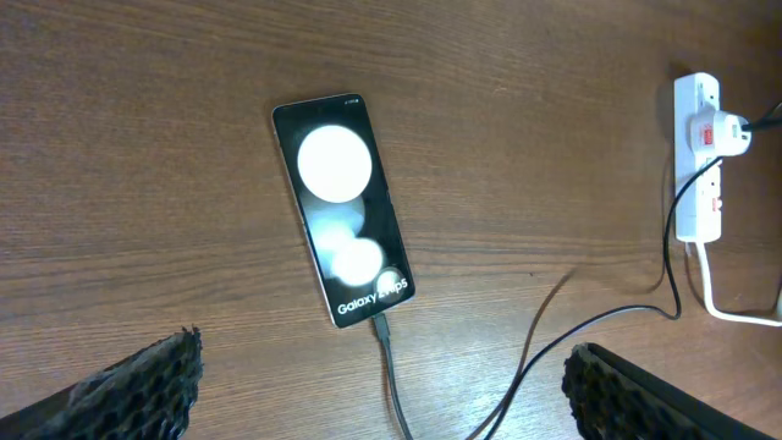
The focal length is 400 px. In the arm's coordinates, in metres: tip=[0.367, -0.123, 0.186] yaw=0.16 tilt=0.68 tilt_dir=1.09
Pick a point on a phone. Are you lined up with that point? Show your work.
Phone: pixel (321, 126)
Where the gripper would land if lowered vertically: (264, 286)
Gap right in the image: about 0.036 m
Gap up in the image: about 0.115 m
Image right, in the arm's axes = (cos(yaw), sin(yaw)) = (cos(0.16), sin(0.16)) = (0.987, 0.159)
Image up, in the arm's axes = (-sin(yaw), cos(yaw)) = (-0.159, 0.987)
Move = gap right * image right + gap up * image up = 0.036 * (0.987, 0.159) + 0.115 * (-0.159, 0.987) = (0.017, 0.119) m
Target = tip + move = (0.367, -0.123) + (0.017, 0.119) = (0.384, -0.004) m
Distance to move = sqrt(0.017^2 + 0.119^2) = 0.120 m
Lined up (within 0.02 m)? 0.120 >= 0.02, so no
